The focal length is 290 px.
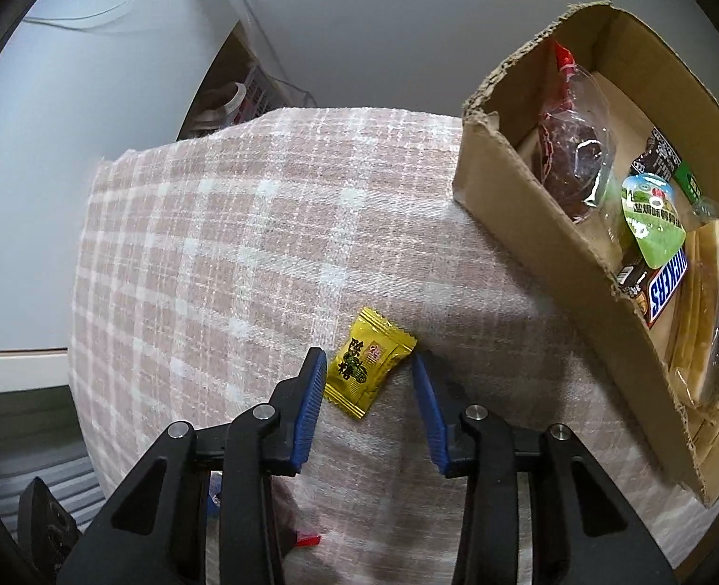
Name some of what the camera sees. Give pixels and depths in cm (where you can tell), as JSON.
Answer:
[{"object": "yellow candy", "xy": [368, 365], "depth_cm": 11.8}, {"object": "pink plaid blanket", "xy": [215, 231], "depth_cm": 13.6}, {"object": "cardboard box", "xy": [544, 222]}]

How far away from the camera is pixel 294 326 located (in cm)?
12.5

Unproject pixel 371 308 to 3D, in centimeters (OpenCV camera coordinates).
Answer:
(0.5, 0.6, 11.7)

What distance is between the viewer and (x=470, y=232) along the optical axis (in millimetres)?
110

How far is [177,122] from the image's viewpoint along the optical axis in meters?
0.31

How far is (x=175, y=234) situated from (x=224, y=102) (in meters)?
0.50

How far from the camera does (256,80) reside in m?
0.47

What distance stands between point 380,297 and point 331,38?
584 mm

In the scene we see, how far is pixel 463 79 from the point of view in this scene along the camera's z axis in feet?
1.54

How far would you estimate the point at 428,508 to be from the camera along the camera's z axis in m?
0.11

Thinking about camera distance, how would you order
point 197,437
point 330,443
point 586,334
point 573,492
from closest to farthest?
1. point 573,492
2. point 197,437
3. point 586,334
4. point 330,443

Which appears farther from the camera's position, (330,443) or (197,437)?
(330,443)

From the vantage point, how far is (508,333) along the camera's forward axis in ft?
0.34

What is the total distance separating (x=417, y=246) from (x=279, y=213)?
0.07 m

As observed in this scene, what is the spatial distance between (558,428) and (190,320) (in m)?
0.17

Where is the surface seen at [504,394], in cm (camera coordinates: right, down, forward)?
(5.9, 4.2, 10.2)

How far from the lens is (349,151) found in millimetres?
124

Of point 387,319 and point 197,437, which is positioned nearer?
point 197,437
